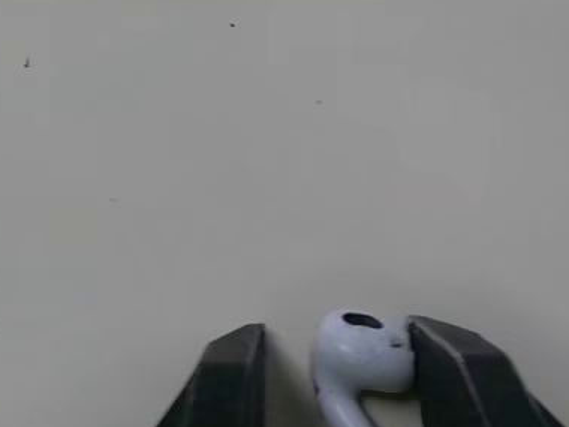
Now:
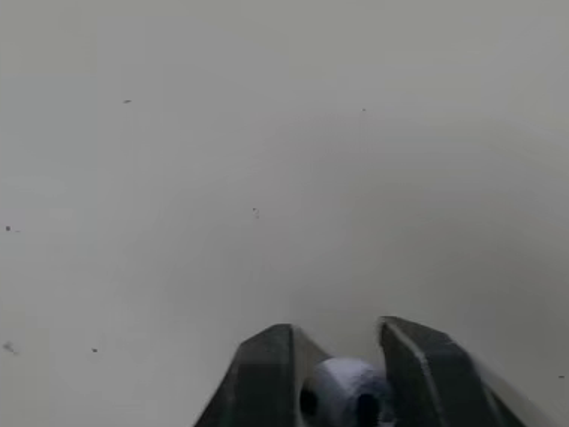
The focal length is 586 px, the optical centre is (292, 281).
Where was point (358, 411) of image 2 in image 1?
moved
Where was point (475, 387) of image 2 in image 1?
on the gripper
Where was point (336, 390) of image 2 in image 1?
moved
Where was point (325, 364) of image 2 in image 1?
moved
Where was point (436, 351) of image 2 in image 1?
on the gripper
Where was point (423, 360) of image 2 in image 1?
on the gripper
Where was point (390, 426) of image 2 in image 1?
on the gripper
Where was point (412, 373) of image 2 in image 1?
on the gripper
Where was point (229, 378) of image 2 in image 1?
on the gripper
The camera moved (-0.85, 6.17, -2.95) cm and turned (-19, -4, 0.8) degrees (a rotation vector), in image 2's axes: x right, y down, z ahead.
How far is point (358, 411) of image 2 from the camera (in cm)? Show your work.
Same point in image 1: it moved, so can't triangulate
Depth: about 8.6 cm
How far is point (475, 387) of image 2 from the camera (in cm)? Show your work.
Same point in image 1: it moves with the camera, so can't triangulate
Depth: about 7.5 cm
